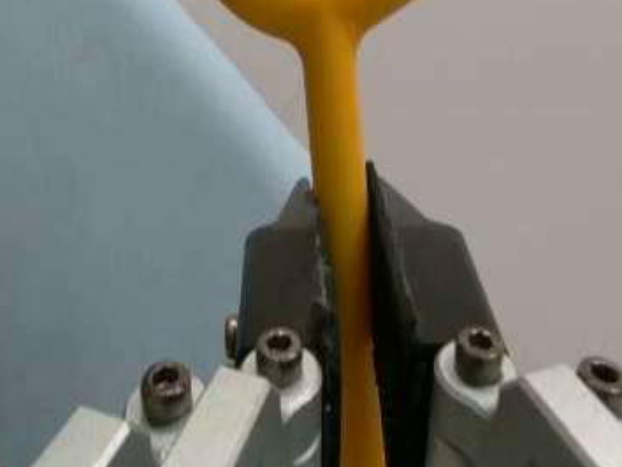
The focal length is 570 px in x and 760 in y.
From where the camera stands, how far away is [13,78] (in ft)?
1.831

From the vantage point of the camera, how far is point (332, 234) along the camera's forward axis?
12.0cm

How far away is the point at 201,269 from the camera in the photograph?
51.9 cm

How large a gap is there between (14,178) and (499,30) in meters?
0.514

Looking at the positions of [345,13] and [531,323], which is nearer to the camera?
[345,13]

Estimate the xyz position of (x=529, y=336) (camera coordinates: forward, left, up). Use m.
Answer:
(0.606, -0.228, -0.080)

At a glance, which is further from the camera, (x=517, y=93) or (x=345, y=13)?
(x=517, y=93)

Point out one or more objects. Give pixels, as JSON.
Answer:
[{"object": "orange hanger", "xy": [325, 83]}]

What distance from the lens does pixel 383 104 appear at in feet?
2.093

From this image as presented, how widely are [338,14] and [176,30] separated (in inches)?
18.48

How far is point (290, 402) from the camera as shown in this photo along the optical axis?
8.5cm

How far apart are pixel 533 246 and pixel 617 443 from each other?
22.52 inches

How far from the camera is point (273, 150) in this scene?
0.537m

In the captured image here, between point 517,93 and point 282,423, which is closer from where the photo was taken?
point 282,423

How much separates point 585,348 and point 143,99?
1.577ft

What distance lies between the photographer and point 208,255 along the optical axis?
1.702 ft

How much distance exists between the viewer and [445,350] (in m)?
0.091

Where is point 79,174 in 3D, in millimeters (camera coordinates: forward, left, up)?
(542, 224, 43)
